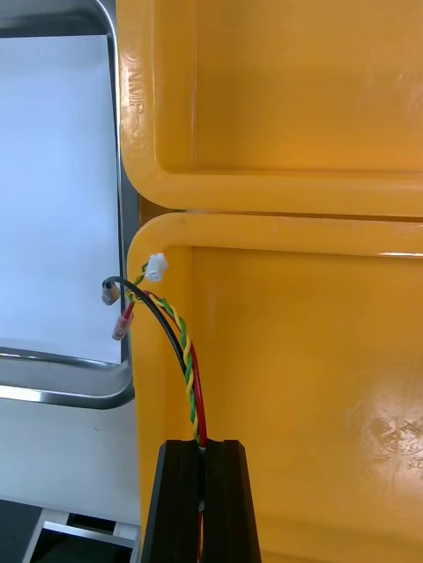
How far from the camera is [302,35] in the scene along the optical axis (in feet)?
0.60

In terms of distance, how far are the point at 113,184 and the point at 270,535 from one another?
300 millimetres

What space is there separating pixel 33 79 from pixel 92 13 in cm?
5.5

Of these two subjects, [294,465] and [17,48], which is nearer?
[17,48]

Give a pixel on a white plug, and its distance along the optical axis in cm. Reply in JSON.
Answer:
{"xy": [155, 265], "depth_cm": 15.4}

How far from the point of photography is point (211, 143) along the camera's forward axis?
0.21 metres

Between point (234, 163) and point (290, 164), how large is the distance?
0.03 metres

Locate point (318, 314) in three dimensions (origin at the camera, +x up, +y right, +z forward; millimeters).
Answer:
(-22, 74, 225)

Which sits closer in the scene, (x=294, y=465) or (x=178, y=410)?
(x=178, y=410)

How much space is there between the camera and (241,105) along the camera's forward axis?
0.648ft

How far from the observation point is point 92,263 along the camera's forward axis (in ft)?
0.79

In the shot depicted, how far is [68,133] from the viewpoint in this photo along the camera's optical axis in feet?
0.71

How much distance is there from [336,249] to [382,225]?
0.02 m

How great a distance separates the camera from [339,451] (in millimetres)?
250

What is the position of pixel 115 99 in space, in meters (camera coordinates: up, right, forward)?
(0.106, -0.052, 0.201)

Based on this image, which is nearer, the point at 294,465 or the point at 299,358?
the point at 299,358

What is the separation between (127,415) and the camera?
0.28 metres

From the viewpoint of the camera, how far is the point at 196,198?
0.15 metres
